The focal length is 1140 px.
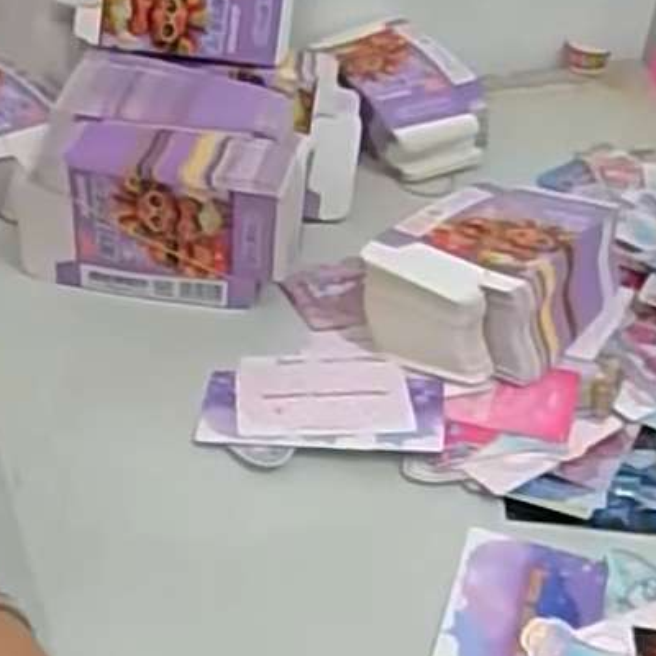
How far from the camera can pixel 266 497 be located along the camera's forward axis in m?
0.531

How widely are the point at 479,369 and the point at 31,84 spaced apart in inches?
13.93

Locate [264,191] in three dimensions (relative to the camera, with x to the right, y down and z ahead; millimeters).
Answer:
(-33, -71, 598)

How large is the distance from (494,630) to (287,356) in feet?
0.647

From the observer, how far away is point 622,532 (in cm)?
53.9

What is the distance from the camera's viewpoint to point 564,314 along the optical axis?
0.640 m

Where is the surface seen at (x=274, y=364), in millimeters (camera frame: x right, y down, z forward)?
(-29, 20, 608)

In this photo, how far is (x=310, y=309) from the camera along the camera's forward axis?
0.659 meters

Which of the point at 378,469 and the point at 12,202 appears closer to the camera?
the point at 378,469

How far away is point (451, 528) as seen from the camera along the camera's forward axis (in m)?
0.528

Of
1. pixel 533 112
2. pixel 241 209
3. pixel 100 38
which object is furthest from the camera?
pixel 533 112

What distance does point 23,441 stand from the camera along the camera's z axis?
1.777 feet

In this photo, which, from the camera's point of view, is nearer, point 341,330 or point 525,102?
point 341,330

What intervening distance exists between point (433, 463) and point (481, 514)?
0.034 meters

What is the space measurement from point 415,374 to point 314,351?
58 millimetres

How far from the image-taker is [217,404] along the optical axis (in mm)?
576

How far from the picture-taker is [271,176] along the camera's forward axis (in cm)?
61.5

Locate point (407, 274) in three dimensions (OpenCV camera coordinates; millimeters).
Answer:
(41, -27, 599)

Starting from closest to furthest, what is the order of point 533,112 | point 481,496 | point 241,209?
point 481,496
point 241,209
point 533,112

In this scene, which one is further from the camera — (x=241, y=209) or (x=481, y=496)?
(x=241, y=209)

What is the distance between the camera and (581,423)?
1.916 feet

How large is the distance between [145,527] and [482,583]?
153 millimetres

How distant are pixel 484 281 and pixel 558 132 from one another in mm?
387
